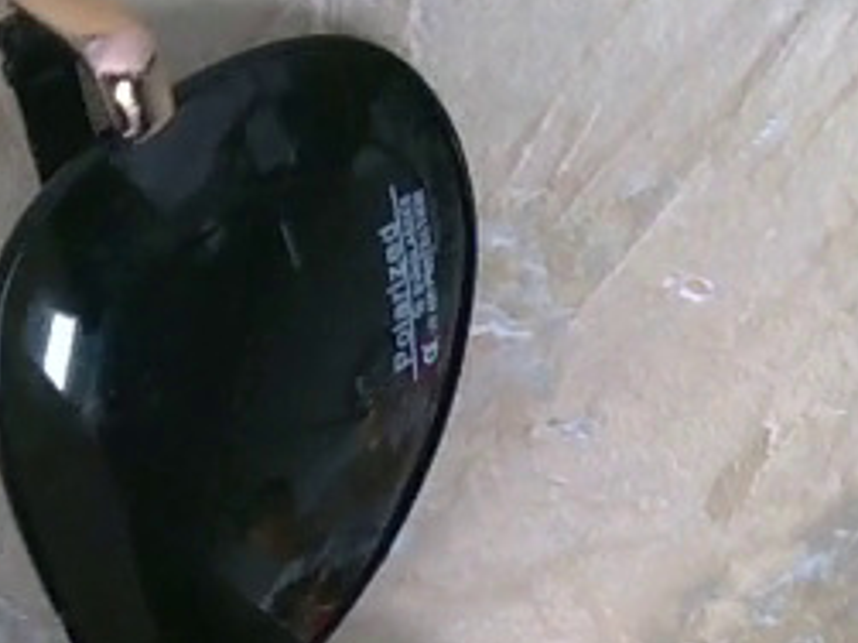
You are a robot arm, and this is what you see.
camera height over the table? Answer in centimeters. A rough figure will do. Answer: approximately 11 centimeters
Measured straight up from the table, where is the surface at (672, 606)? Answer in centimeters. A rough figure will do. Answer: approximately 0 centimeters
